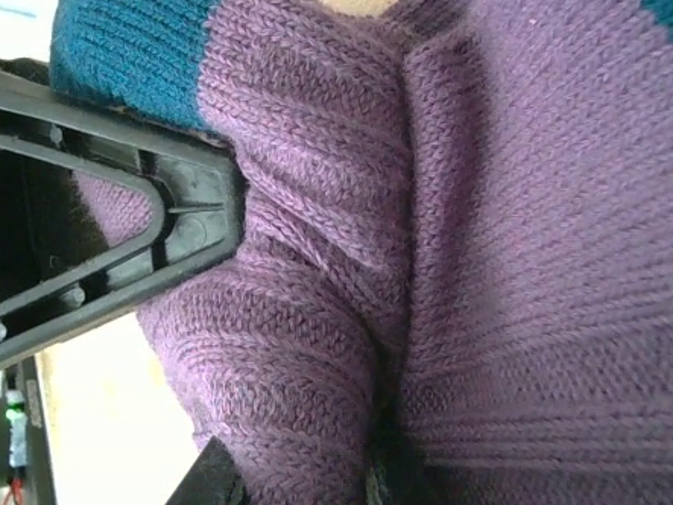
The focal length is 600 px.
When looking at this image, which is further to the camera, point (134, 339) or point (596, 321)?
point (134, 339)

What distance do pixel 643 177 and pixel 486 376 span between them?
0.110ft

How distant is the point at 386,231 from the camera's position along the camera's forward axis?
84 mm

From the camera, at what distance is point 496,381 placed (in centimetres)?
8.4

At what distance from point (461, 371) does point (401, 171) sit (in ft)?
0.099

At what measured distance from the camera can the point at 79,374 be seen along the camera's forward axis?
31.2 cm

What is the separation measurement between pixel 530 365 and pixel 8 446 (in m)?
0.429

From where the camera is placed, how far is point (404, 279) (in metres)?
0.088

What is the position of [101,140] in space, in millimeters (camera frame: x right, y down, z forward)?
(-37, -18, 91)

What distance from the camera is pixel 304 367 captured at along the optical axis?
79 mm

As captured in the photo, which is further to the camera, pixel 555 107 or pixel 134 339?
pixel 134 339

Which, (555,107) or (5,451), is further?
(5,451)

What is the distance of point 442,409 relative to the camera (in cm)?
8.9

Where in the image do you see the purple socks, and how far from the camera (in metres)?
(503, 225), 0.083 metres

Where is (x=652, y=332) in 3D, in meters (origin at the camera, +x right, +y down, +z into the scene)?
(0.035, 0.009, 0.068)

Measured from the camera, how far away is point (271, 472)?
73 millimetres

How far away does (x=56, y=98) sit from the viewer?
88mm

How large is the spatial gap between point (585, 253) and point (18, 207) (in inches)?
4.08
